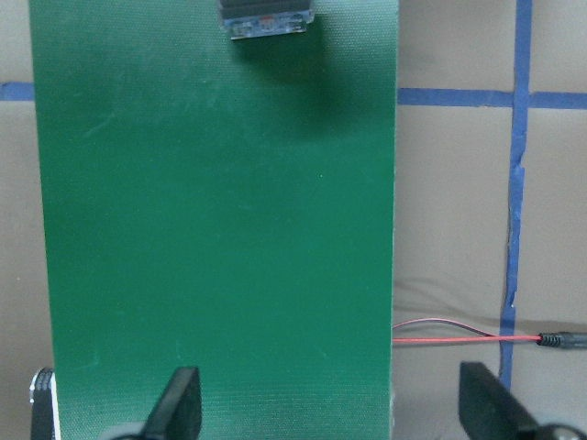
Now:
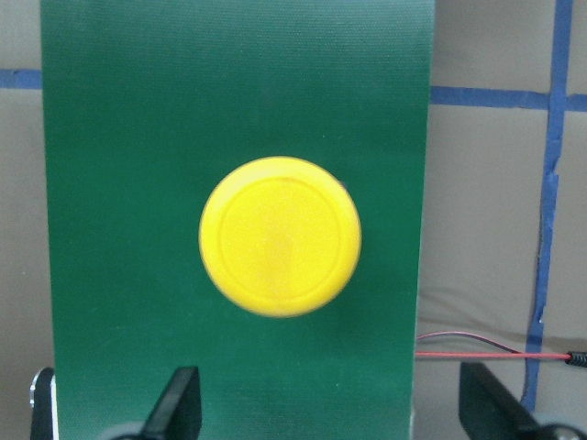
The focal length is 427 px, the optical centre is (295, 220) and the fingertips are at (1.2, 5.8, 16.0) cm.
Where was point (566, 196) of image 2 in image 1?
[532, 188]
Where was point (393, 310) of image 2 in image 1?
[368, 300]
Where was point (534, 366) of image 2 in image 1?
[508, 348]
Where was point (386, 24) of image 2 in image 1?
[357, 27]
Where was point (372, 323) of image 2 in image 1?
[350, 313]
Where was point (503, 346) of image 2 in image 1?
[478, 331]
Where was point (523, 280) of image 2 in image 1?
[494, 268]
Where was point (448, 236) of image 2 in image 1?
[422, 229]
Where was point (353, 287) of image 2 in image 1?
[332, 280]
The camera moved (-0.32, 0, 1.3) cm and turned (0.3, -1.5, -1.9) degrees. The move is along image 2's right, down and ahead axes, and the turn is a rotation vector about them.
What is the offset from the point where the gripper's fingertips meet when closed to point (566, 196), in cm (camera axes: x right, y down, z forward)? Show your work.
Match in image 1: (532, 188)
Lens distortion: small
Without the rotation = (532, 188) rotated by (-0.3, 1.5, 1.9) degrees = (548, 198)
Shift in x = 548 - 566 = -18 px
Pixels from centre = 548 - 295 = 253 px
Depth = (focal length * move right - pixels from centre * move ahead) / shift = (427 * (-0.32) - 253 * 1.3) / (-18) = (-136.64 - 328.9) / (-18) = -465.54 / (-18) = 25.9 cm
Right of the camera = (x - centre x) * depth / focal length = (566 - 295) * 25.9 / 427 = 16.4 cm
Down from the camera = (y - centre y) * depth / focal length = (196 - 220) * 25.9 / 427 = -1.5 cm
From the fingertips = (right, down, depth) - fingertips = (16.4, -1.5, 25.9) - (1.2, 5.8, 16.0) = (15.2, -7.3, 9.9) cm
Would the fingertips close on that exact spot? no
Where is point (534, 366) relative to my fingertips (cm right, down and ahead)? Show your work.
Match in image 1: (508, 348)
Lens distortion: small
Without the rotation = (508, 348) rotated by (-0.3, 1.5, 1.9) degrees = (518, 359)
Shift in x = 518 - 534 = -16 px
Pixels from centre = 518 - 295 = 223 px
Depth = (focal length * move right - pixels from centre * move ahead) / shift = (427 * (-0.32) - 223 * 1.3) / (-16) = (-136.64 - 289.9) / (-16) = -426.54 / (-16) = 26.7 cm
Right of the camera = (x - centre x) * depth / focal length = (534 - 295) * 26.7 / 427 = 14.9 cm
Down from the camera = (y - centre y) * depth / focal length = (366 - 220) * 26.7 / 427 = 9.1 cm
From the fingertips = (right, down, depth) - fingertips = (14.9, 9.1, 26.7) - (1.2, 5.8, 16.0) = (13.7, 3.3, 10.7) cm
Would the fingertips close on that exact spot? no
